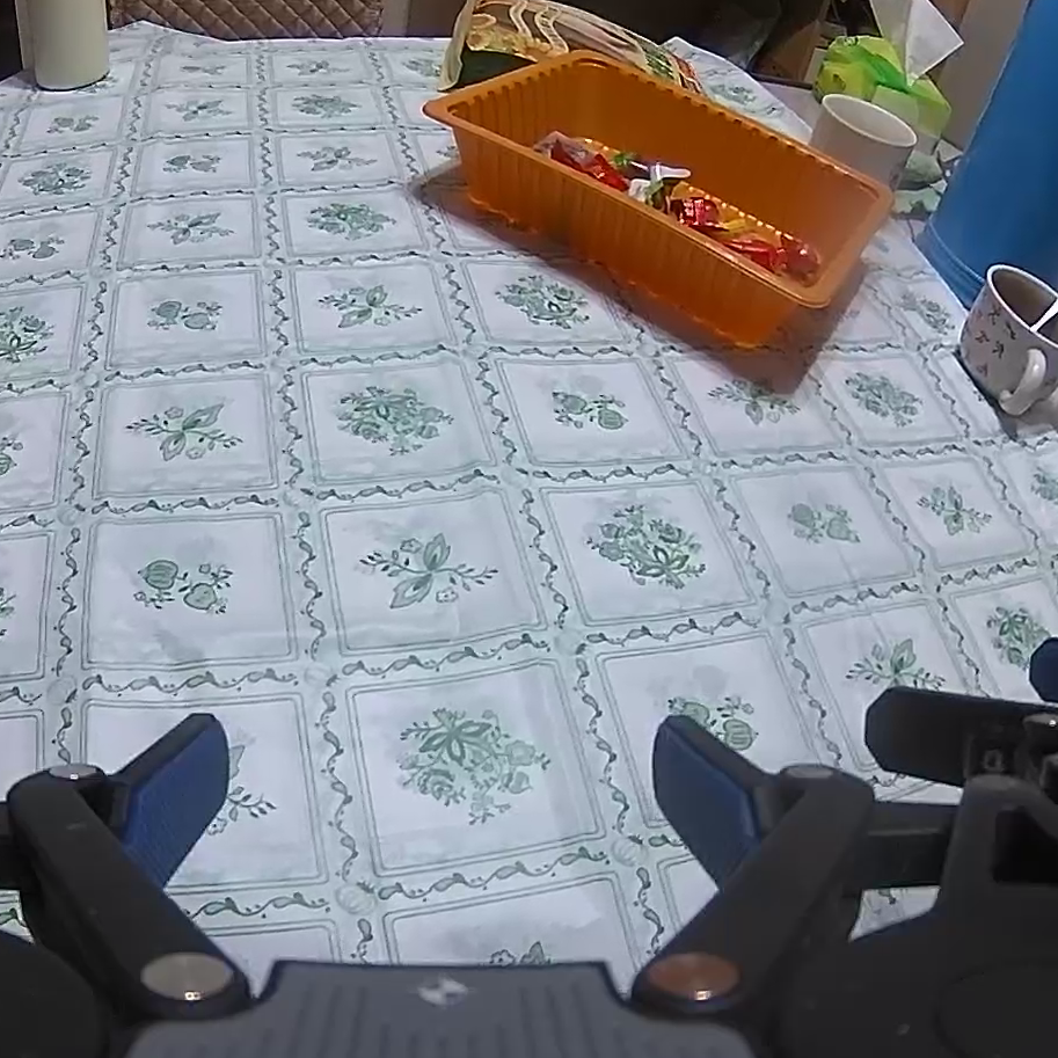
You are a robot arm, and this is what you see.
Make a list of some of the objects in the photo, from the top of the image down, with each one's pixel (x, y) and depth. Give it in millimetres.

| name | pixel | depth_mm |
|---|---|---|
| green tissue pack | [869, 68] | 698 |
| white paper cup | [865, 137] | 552 |
| orange plastic basket | [776, 180] | 566 |

